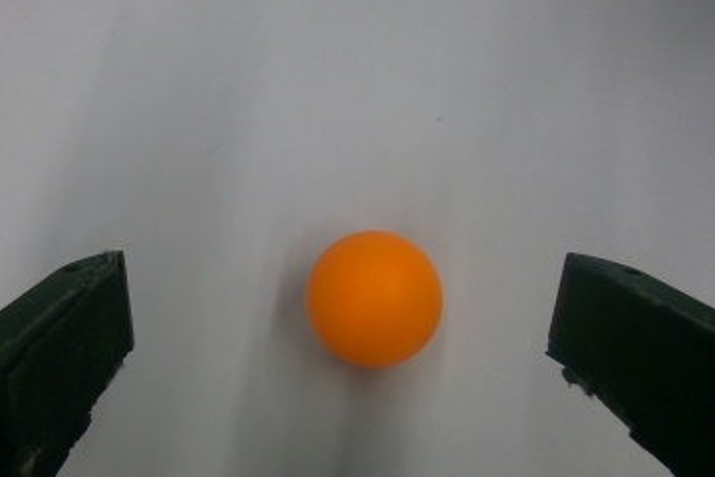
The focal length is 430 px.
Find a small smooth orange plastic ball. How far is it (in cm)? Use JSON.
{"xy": [374, 299], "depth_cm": 11.4}
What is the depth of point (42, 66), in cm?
18.3
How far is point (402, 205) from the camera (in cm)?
16.0
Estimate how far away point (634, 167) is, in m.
0.159
